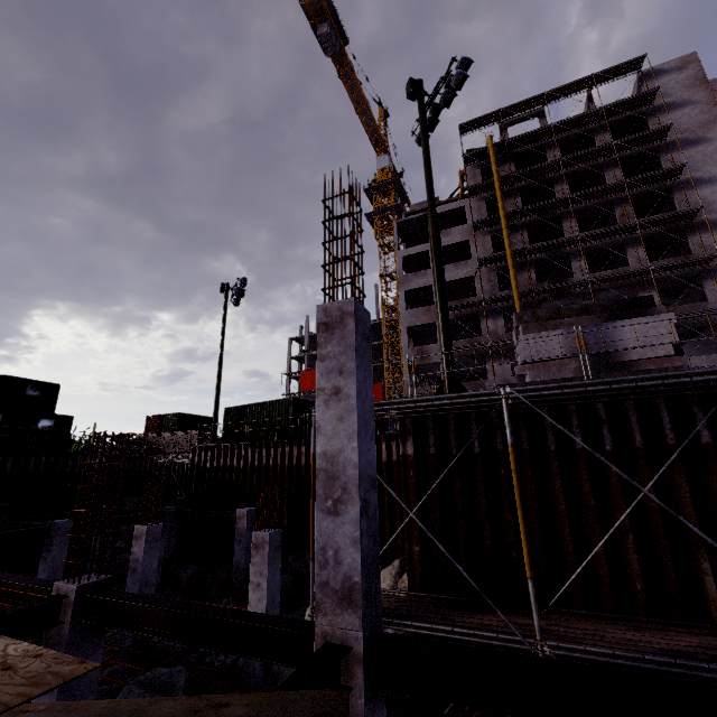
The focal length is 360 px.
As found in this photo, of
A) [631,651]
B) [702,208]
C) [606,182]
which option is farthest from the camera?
[606,182]

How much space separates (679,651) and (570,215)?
34.8 metres

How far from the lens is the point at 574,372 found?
1063 centimetres

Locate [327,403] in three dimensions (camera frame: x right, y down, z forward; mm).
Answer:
(-411, 605, 4777)

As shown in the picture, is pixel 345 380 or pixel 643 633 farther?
pixel 643 633

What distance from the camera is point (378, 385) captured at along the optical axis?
59.2m

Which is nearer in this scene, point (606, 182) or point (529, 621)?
point (529, 621)

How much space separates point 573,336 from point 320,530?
9855mm

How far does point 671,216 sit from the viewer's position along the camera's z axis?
90.7ft

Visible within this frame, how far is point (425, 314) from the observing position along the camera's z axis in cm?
3519

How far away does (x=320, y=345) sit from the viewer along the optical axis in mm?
5062

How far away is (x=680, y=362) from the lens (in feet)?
32.1

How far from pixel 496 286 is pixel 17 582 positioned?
34303 mm

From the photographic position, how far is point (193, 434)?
124 feet

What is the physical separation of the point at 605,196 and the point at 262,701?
39460 mm

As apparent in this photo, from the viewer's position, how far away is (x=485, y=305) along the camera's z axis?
32.7 meters

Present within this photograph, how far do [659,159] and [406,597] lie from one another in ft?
136

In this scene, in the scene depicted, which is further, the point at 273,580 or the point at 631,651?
the point at 273,580

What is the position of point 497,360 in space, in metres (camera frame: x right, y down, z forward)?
(12.18, 0.15, 31.31)

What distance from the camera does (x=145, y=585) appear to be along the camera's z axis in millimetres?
11719

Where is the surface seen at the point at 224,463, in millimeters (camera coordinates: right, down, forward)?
(-7749, 6063, 20750)

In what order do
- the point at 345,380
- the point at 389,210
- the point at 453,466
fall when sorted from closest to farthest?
the point at 345,380, the point at 453,466, the point at 389,210

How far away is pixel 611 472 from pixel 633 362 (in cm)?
481
